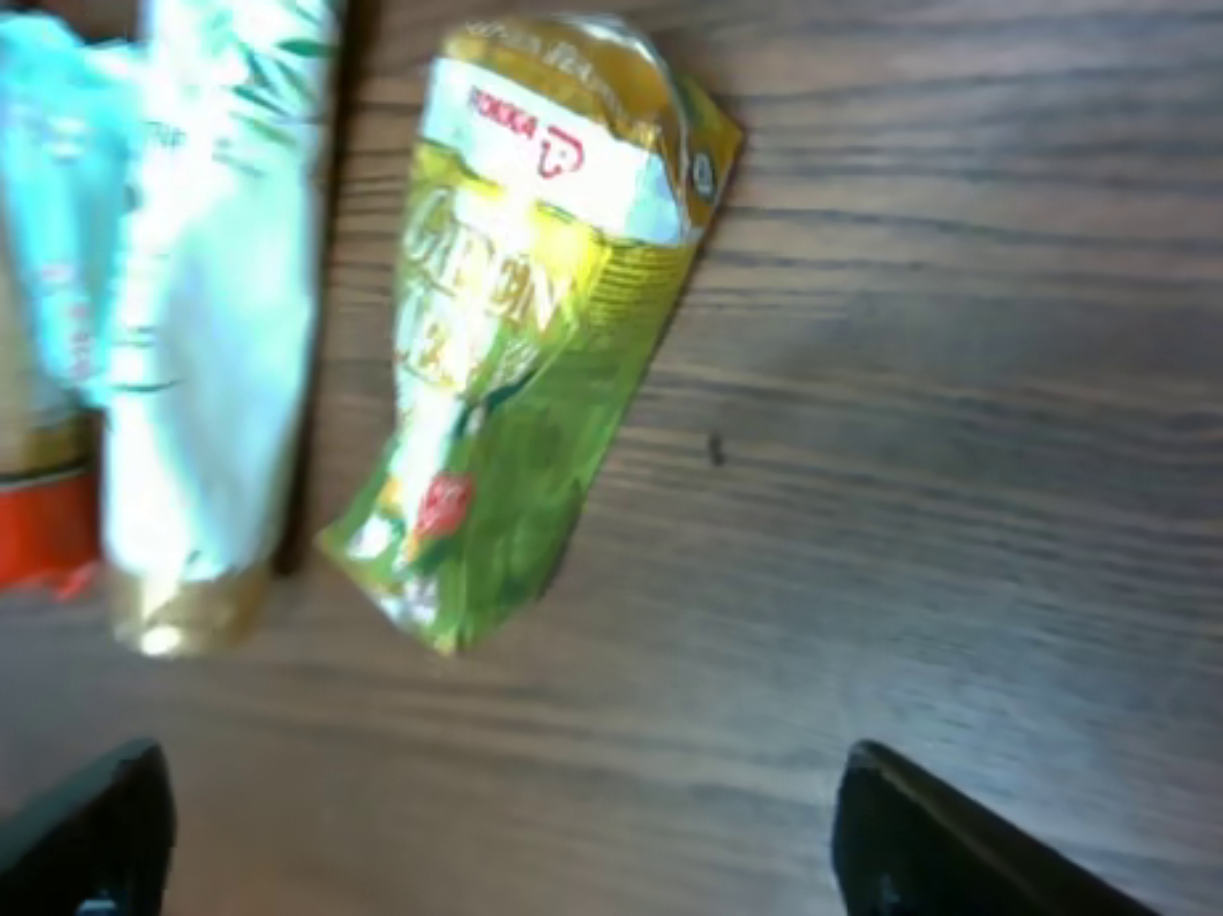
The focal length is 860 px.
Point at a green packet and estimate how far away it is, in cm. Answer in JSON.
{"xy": [522, 316], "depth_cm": 17.1}
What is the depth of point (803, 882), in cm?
22.1
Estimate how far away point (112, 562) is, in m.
0.255
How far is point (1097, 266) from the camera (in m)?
0.155
